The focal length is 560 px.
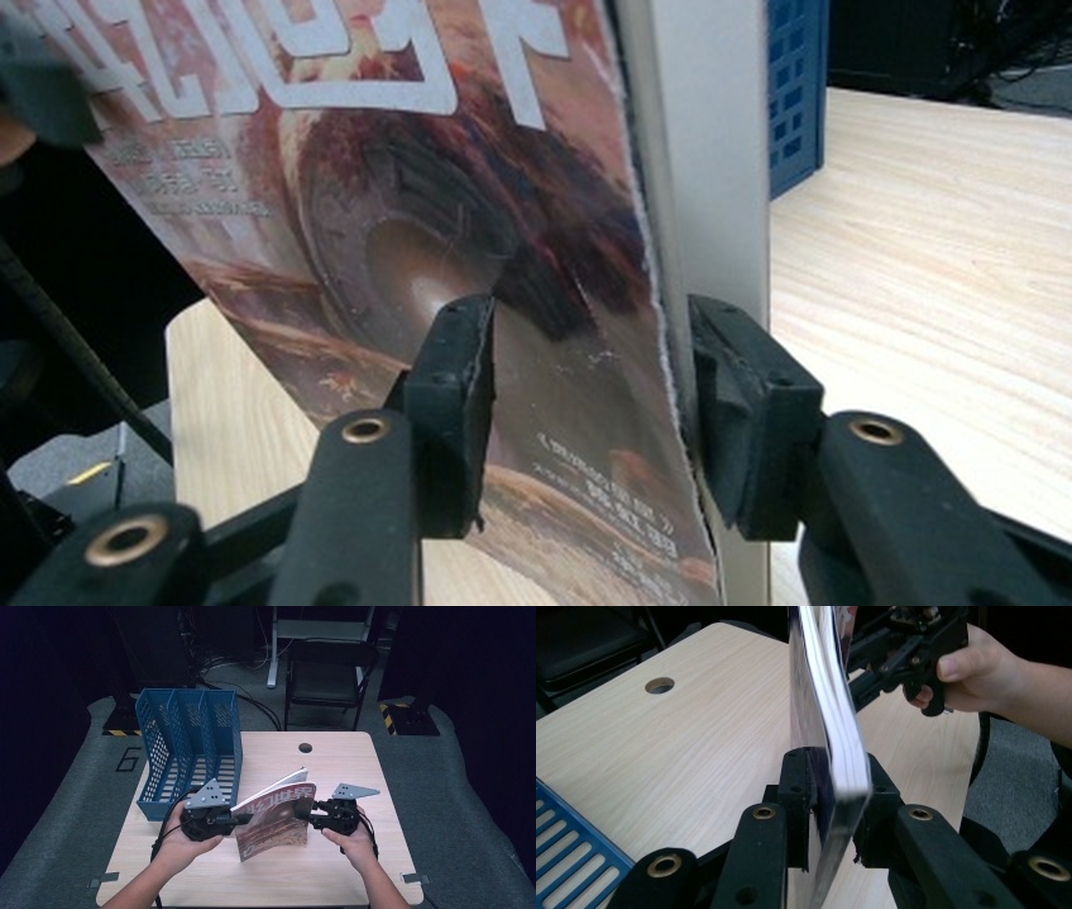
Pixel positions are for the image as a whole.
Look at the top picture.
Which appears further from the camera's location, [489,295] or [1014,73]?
[1014,73]

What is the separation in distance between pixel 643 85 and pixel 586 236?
2.7cm

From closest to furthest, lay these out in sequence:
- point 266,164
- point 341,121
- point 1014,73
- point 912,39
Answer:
point 341,121
point 266,164
point 912,39
point 1014,73

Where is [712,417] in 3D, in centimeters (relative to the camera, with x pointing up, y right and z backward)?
(-1.7, 2.6, -8.1)

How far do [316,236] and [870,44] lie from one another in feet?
6.257

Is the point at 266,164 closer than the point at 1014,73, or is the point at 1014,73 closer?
the point at 266,164

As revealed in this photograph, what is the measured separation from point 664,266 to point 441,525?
0.150 feet

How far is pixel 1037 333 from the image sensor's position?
256 millimetres

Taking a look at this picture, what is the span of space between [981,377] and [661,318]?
0.248 metres

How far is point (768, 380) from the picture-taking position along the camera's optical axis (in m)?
0.070

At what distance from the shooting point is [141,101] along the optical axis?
0.133 m

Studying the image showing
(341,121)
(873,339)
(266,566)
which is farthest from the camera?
(873,339)

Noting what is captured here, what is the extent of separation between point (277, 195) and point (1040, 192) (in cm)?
40.9

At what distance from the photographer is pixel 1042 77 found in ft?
5.142

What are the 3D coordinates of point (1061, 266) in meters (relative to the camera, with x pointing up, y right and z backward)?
(0.018, 0.266, -0.280)

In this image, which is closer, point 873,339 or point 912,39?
point 873,339

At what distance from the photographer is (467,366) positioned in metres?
0.075

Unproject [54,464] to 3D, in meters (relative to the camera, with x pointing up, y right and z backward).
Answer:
(-0.397, -1.184, -1.362)

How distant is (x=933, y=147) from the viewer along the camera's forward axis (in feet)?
1.263

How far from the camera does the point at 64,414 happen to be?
1182mm

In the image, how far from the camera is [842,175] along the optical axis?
1.280 ft

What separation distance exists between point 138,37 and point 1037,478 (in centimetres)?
31.3

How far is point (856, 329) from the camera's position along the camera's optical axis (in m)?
0.286
